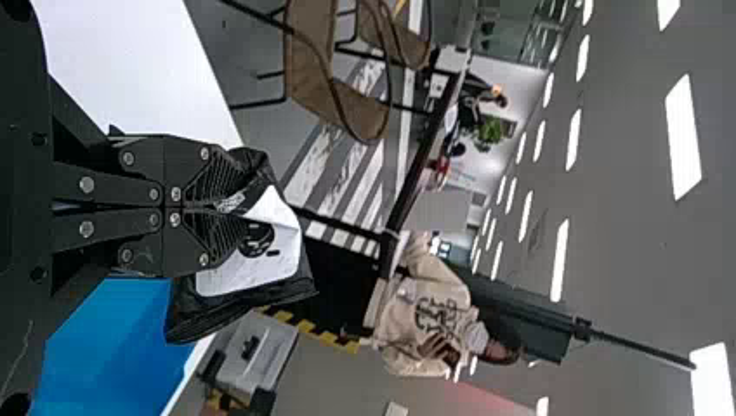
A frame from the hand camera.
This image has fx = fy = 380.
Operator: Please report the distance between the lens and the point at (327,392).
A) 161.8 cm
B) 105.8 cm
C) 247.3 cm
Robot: C)
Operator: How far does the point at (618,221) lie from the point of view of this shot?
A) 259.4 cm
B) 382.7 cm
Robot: B)
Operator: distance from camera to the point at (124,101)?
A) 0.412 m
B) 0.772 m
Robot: A)
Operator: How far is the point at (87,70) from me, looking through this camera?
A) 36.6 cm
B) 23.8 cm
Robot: A)
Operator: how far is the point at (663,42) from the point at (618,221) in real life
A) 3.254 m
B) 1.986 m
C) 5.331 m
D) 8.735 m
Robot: B)
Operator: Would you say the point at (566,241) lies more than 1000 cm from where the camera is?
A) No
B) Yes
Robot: A)
